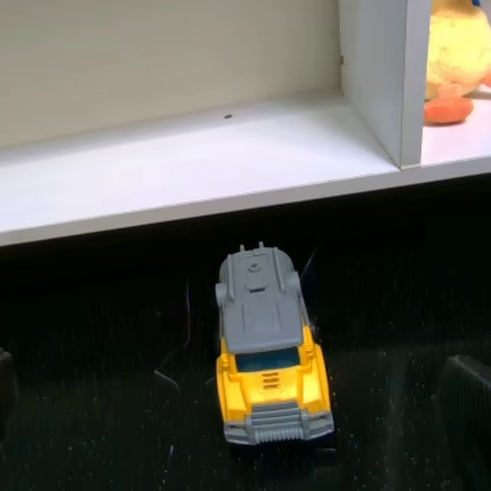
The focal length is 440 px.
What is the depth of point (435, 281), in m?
0.327
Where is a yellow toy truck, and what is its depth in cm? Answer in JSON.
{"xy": [273, 393], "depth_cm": 22.1}
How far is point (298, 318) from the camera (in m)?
0.227
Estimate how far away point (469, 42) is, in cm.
31.8
